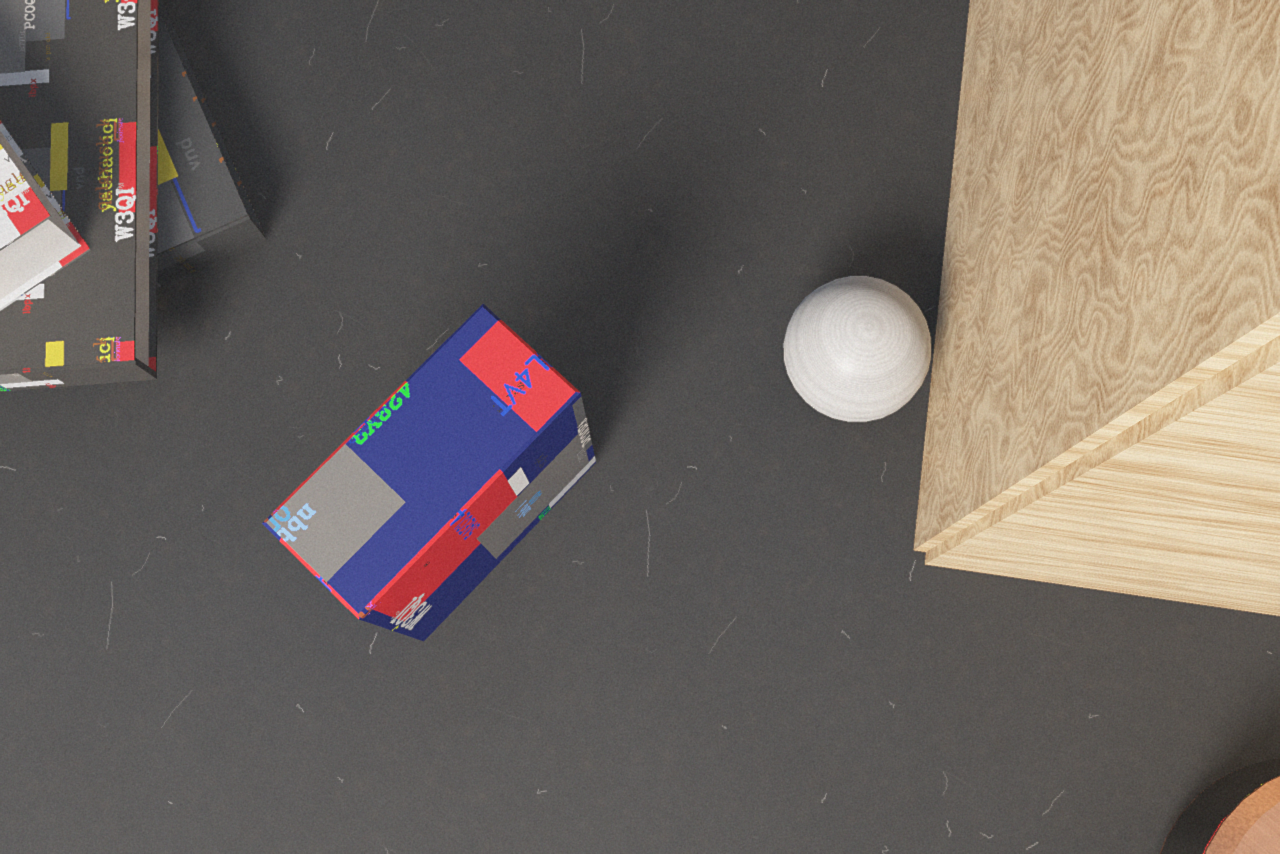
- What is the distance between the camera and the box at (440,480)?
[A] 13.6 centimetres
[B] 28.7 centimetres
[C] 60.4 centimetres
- [B]
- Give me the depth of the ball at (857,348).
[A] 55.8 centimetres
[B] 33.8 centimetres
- [B]
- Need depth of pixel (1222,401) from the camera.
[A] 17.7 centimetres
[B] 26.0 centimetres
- [A]
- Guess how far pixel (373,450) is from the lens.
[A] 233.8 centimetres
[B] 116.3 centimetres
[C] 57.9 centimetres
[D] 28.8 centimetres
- [D]
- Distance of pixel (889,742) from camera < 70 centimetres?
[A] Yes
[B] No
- [A]
